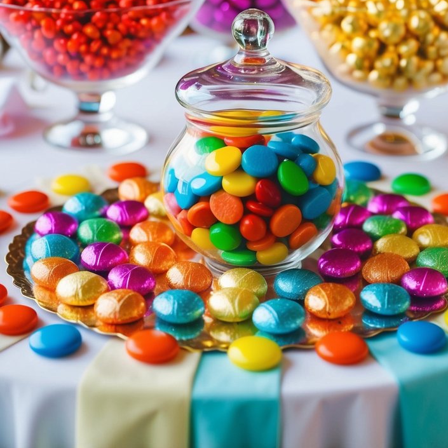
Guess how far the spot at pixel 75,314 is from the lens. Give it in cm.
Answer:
91.0
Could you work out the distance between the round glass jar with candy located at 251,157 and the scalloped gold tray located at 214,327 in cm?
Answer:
11.4
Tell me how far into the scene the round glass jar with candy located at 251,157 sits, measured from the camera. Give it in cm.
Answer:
91.8
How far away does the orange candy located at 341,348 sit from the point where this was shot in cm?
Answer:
86.9
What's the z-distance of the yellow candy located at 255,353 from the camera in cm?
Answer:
86.1
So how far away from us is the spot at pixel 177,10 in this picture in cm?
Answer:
124.0
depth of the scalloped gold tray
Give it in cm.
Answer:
89.7
